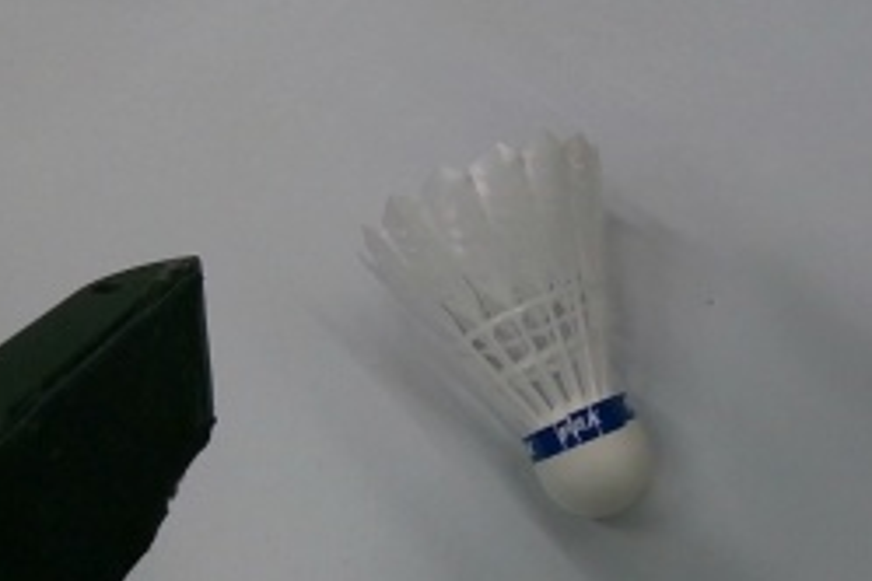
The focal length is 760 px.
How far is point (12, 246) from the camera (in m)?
0.234
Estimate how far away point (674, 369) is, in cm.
18.9
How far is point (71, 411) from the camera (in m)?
0.055
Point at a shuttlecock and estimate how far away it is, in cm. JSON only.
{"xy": [534, 313], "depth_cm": 16.3}
